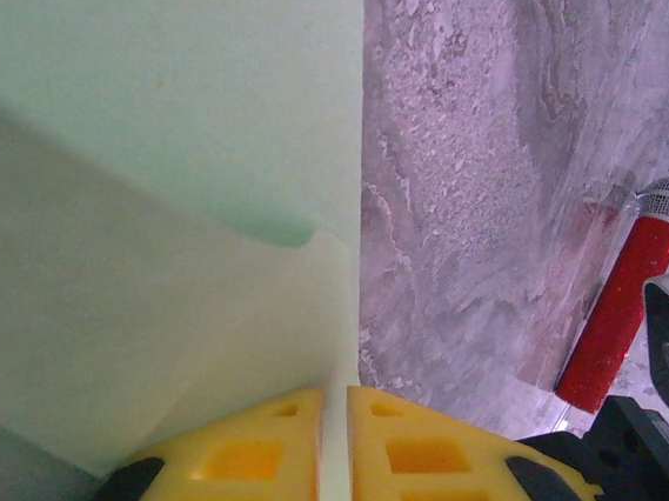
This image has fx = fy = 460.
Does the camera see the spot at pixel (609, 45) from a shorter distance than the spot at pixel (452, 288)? nope
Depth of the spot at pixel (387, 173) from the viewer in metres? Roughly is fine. Around 0.09 meters.
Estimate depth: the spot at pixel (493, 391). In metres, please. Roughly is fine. It's roughly 0.24 meters from the lens.
